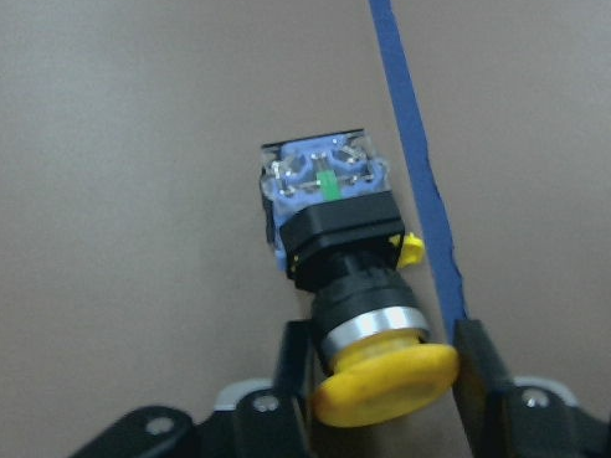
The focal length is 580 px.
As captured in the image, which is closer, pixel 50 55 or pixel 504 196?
pixel 504 196

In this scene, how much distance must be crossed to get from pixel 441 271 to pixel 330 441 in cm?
6.4

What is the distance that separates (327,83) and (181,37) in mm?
64

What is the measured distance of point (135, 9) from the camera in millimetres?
248

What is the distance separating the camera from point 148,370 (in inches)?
6.65

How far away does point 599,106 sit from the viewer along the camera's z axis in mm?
229

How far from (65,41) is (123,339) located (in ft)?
0.432

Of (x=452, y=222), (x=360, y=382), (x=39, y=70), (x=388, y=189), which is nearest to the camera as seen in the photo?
(x=360, y=382)

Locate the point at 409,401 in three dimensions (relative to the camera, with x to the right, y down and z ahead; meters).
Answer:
(0.026, 0.042, 0.142)

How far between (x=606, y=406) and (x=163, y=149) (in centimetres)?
16.6

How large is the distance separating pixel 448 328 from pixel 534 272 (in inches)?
1.47

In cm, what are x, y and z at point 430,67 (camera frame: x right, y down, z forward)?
(5.2, -6.7, 23.7)

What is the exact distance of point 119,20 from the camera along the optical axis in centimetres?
24.4

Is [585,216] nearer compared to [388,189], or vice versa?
[388,189]

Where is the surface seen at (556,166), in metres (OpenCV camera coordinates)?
(0.094, -0.023, 0.212)

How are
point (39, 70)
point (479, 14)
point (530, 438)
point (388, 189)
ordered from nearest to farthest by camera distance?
point (530, 438) → point (388, 189) → point (39, 70) → point (479, 14)

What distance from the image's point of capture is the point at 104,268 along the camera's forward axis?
0.185 meters

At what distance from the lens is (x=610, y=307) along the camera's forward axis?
0.183m

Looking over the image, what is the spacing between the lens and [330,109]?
0.223m

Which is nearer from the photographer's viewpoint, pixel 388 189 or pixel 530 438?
pixel 530 438

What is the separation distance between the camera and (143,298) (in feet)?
0.591

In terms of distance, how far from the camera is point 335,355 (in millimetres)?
139

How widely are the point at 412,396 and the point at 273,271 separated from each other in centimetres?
6.4
